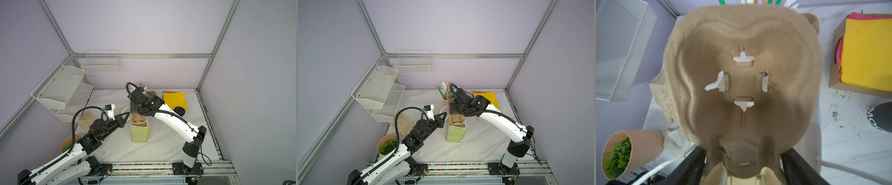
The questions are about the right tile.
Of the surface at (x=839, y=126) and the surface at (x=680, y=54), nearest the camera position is the surface at (x=680, y=54).
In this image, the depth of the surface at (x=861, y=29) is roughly 30 cm.
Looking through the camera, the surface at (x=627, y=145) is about 35 cm away.
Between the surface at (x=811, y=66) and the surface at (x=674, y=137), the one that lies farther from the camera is the surface at (x=674, y=137).
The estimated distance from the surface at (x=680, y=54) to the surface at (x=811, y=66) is 8 cm.
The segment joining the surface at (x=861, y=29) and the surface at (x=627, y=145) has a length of 81 cm.
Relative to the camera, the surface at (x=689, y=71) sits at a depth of 7 cm.
